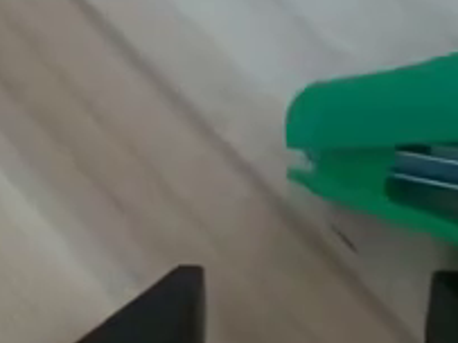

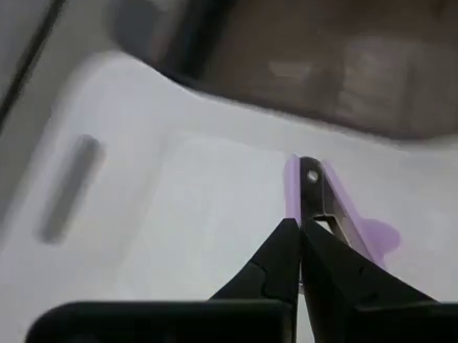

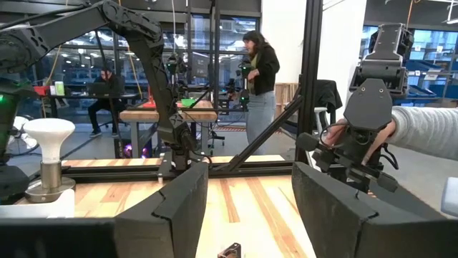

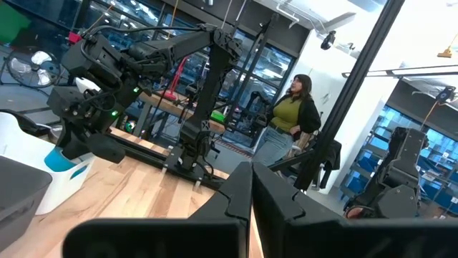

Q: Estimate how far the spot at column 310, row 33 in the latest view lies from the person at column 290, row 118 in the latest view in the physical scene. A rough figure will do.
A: ~226 centimeters
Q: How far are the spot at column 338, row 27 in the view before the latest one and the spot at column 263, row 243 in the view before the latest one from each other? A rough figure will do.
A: My estimate is 385 centimeters.
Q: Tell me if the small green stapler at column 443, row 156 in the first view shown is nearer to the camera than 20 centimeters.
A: Yes
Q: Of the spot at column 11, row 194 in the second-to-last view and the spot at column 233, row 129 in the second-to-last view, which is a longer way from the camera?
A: It would be the spot at column 233, row 129 in the second-to-last view.
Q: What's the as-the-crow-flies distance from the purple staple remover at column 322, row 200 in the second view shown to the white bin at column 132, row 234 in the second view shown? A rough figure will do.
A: I'd say 14 centimeters.
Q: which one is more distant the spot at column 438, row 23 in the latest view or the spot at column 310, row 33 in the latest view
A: The spot at column 310, row 33 in the latest view lies farther out.
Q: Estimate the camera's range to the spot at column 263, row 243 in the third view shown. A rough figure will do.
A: 40 centimeters from the camera.
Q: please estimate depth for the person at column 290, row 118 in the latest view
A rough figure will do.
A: The person at column 290, row 118 in the latest view sits about 236 centimeters away.
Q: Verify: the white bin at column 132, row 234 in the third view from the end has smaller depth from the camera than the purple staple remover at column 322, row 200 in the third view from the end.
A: No
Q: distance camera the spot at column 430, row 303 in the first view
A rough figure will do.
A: 10 centimeters or so.
